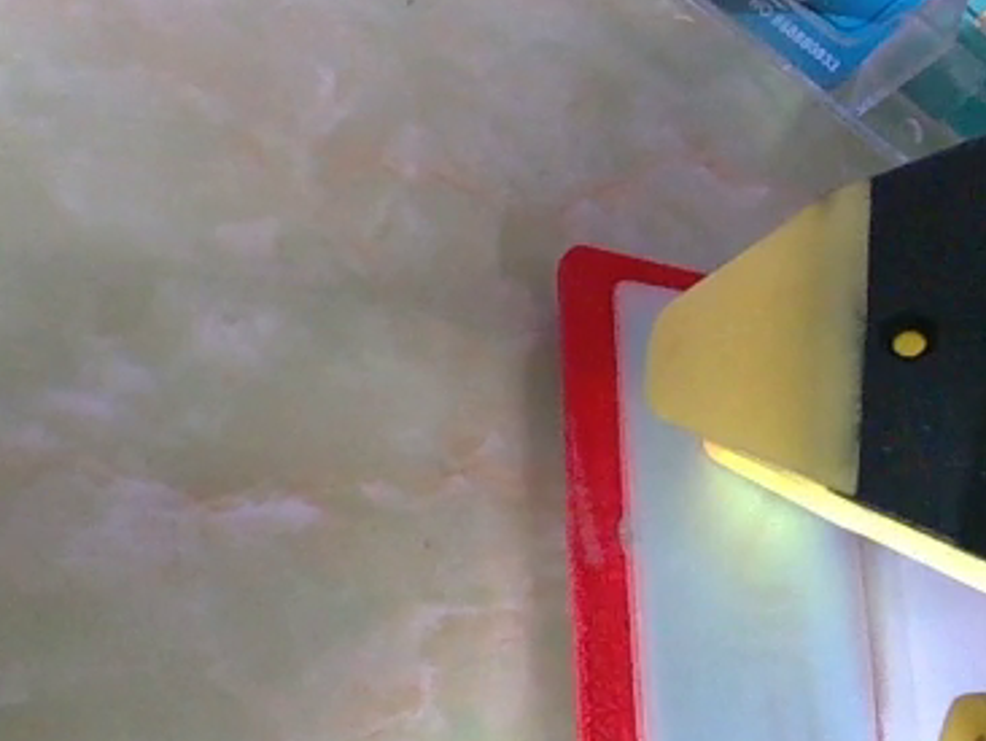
Question: Give the horizontal offset in the image from the fingertips to the holder at [596, 594]. No need to be exact. Use a full sentence.
Answer: The lateral offset of the holder at [596, 594] from the gripper fingertips is 3 centimetres to the right.

Question: If the gripper moves 4 centimetres in the direction it points, is it still short of the holder at [596, 594], or not? (Y/N)
Answer: Y

